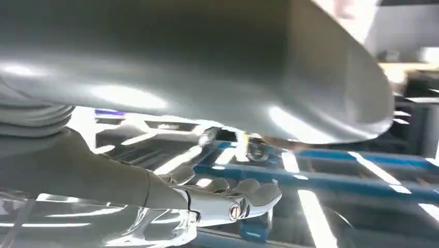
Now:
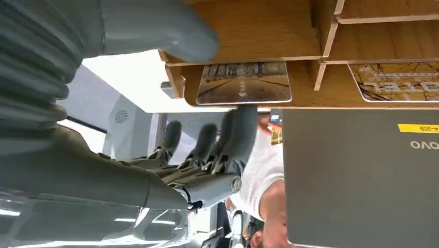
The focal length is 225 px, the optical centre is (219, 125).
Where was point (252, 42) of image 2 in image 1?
out of view
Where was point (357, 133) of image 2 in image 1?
out of view
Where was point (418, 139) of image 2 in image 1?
out of view
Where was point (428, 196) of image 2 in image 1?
out of view
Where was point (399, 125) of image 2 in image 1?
out of view
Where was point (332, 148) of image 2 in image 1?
out of view
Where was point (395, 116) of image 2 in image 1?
out of view
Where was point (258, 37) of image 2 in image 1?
out of view
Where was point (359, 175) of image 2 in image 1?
out of view
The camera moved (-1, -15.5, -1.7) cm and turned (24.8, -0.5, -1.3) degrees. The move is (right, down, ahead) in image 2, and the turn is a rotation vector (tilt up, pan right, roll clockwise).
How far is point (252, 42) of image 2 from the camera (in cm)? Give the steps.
Same point in image 1: out of view, so can't triangulate
Estimated depth ≈ 15.0 cm
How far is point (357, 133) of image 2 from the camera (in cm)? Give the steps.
Same point in image 1: out of view, so can't triangulate
Estimated depth ≈ 28.1 cm
